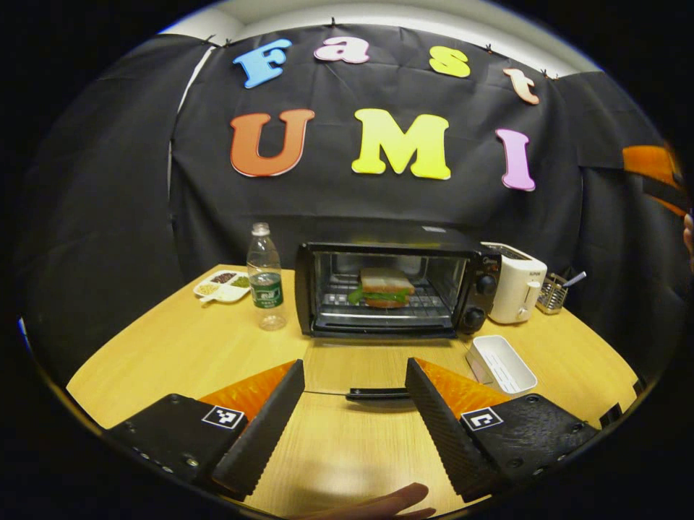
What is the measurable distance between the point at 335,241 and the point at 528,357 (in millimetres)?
419

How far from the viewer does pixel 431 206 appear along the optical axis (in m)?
0.71

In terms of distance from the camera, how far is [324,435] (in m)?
0.20

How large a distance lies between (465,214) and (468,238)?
35.1 cm

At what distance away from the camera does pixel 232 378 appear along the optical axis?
0.27 m

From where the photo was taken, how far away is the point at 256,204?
0.71 metres

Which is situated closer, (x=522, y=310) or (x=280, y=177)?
(x=522, y=310)

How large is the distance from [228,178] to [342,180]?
0.39m

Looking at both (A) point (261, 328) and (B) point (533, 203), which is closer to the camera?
(A) point (261, 328)

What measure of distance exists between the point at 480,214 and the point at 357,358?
672 millimetres

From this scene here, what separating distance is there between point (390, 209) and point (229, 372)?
66.6cm

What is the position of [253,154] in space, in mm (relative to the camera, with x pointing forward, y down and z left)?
(667, -410, 324)

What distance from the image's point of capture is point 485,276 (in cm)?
31.7

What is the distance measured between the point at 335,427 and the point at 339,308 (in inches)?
9.32

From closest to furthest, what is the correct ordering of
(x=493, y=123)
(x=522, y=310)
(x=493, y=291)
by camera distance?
(x=493, y=291), (x=522, y=310), (x=493, y=123)

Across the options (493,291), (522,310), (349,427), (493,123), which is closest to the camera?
(349,427)

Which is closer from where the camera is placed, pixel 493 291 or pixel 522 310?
pixel 493 291

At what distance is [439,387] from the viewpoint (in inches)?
3.77

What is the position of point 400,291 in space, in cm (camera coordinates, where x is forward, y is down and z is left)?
(40.3, 6.4, -9.6)

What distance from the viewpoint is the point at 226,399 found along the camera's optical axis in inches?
3.16

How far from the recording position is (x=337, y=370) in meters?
0.31

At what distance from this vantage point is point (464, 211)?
0.69m

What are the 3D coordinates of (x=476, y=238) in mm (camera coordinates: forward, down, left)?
(715, -87, -452)
